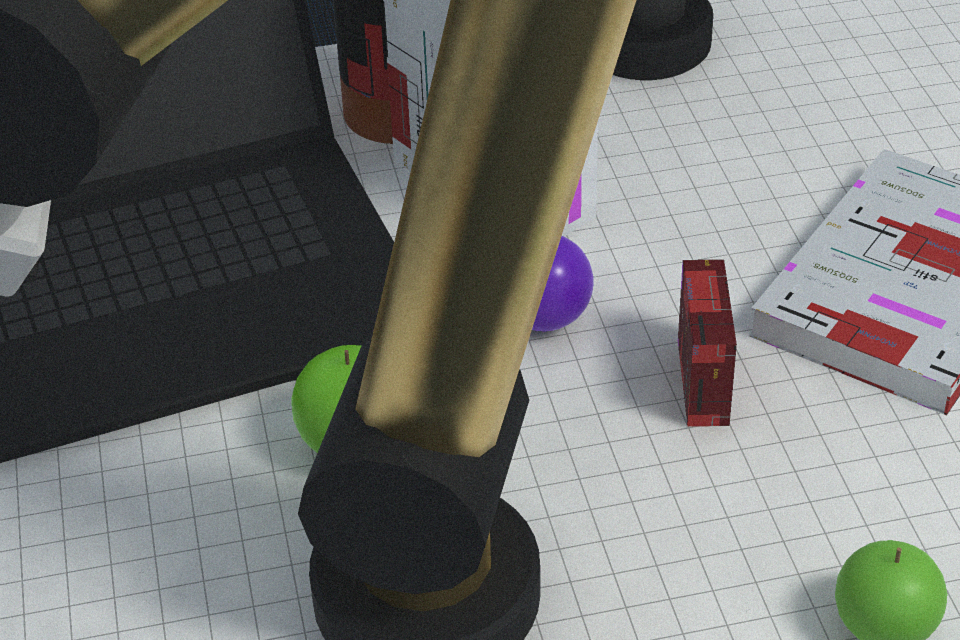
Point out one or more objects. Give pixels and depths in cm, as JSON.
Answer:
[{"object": "laptop", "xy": [196, 244], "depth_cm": 131.3}, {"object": "box", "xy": [706, 343], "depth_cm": 113.7}]

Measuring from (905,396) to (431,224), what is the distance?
464 mm

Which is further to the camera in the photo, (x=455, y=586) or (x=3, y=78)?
(x=455, y=586)

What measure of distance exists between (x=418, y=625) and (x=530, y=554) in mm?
80

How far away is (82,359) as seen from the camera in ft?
4.031

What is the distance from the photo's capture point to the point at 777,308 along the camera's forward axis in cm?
122.8

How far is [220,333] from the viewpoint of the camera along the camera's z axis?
1244 millimetres

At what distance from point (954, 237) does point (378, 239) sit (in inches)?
15.66

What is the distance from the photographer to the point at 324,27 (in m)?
2.998

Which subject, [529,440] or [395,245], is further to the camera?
[529,440]

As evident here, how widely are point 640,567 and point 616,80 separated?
0.502 metres

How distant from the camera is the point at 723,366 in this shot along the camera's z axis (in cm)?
114.9

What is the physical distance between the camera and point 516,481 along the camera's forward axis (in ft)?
3.783

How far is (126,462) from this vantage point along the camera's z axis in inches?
46.22

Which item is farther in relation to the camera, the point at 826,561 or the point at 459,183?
the point at 826,561

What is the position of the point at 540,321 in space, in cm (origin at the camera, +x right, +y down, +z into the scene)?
(4.0, 0.1, 122.4)

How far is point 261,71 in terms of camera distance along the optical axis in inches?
54.34

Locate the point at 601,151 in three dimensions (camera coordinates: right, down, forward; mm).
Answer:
(91, -127, 1404)
